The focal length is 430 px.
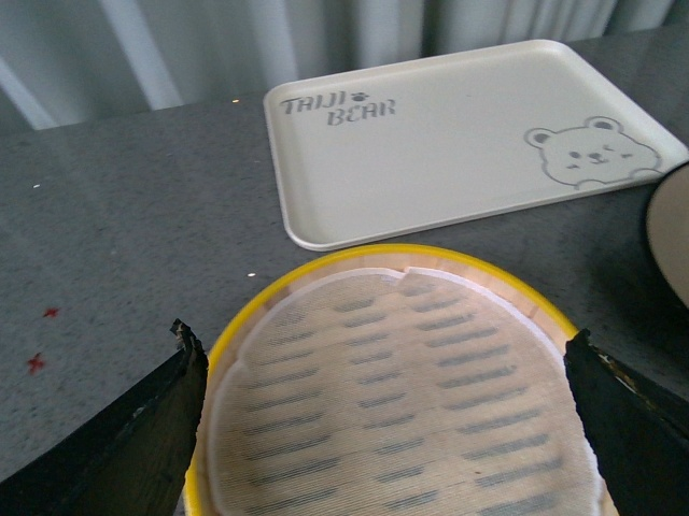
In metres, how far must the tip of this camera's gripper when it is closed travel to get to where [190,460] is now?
0.048

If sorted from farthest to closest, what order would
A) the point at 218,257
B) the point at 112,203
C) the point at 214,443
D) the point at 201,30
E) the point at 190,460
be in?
the point at 201,30 > the point at 112,203 > the point at 218,257 > the point at 214,443 > the point at 190,460

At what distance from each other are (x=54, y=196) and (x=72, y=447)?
483mm

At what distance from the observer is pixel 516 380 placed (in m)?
0.261

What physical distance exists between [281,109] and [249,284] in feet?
0.891

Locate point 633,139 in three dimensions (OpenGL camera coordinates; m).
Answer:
(0.290, 0.126, -0.427)

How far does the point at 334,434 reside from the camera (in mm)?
247

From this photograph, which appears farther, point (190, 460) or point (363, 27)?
point (363, 27)

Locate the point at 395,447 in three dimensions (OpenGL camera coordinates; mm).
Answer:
(29, -103, -241)

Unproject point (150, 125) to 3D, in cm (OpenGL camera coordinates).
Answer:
(-24.1, 17.3, -53.0)

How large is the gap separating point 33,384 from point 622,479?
37.0cm

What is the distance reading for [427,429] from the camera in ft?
0.807

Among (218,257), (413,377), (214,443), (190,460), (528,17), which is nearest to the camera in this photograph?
(190,460)

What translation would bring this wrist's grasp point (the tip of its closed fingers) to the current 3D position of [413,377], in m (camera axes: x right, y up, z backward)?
(0.034, -0.049, -0.164)

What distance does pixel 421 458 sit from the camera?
23.6 cm

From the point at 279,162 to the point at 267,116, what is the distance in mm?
93

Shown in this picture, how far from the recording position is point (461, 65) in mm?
566

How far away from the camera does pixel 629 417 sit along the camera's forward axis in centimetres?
7.9

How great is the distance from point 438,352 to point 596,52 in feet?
1.691

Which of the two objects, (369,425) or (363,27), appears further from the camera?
(363,27)

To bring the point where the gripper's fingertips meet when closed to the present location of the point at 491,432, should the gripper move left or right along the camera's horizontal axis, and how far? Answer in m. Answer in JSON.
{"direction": "right", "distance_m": 0.075}

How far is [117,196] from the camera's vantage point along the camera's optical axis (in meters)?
0.447

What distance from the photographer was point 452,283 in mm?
292

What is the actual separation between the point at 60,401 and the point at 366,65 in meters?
0.508

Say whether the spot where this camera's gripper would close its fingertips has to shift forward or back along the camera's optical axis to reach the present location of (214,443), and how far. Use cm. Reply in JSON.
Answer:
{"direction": "forward", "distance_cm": 13.1}

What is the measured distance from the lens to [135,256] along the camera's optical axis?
1.278 ft
